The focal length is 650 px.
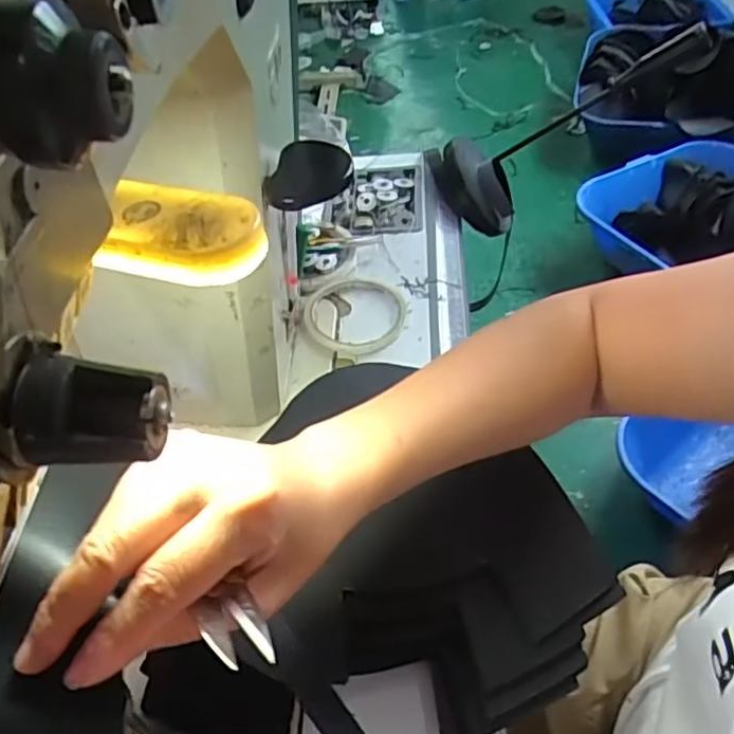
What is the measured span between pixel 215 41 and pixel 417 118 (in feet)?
7.285

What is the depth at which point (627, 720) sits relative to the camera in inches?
16.76

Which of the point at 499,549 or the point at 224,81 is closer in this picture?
the point at 224,81

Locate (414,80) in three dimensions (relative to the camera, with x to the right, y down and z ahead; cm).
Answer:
(17.9, -109.0, 254.2)

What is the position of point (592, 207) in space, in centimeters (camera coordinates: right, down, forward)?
(56.1, -39.4, 164.9)

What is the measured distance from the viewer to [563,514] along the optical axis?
408mm

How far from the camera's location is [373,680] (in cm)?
37.9

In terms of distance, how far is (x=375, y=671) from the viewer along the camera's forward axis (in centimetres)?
37.8

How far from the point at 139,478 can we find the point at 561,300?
0.885 ft

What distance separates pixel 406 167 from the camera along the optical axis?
732 millimetres

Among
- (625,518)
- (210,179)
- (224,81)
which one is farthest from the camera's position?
(625,518)

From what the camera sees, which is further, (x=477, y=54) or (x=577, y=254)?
(x=477, y=54)

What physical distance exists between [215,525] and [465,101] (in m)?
2.456

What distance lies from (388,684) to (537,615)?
96 millimetres

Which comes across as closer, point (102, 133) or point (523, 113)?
point (102, 133)

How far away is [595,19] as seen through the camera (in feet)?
8.021

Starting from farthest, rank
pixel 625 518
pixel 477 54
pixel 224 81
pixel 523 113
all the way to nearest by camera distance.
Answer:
pixel 477 54 → pixel 523 113 → pixel 625 518 → pixel 224 81

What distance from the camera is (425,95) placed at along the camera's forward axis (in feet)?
8.007

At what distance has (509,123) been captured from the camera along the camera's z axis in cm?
229.4

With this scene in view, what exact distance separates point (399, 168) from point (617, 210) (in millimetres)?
1119

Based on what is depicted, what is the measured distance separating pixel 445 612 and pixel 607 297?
8.21 inches

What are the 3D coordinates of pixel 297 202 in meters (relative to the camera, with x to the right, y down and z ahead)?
(-0.036, -0.086, 0.346)

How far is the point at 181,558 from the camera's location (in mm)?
204
